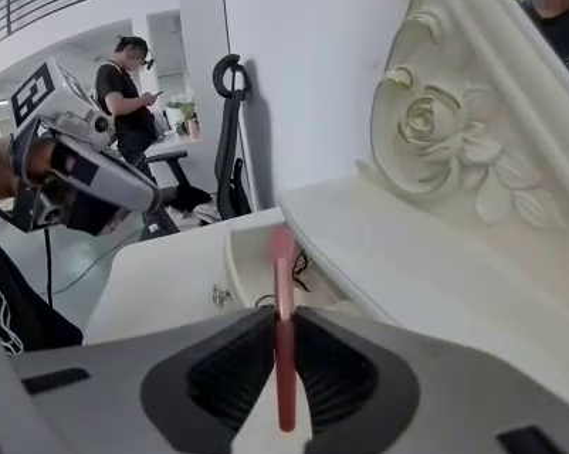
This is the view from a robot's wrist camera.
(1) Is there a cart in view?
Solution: No
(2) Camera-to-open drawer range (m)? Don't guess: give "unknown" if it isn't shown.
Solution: Looks like 0.272 metres.
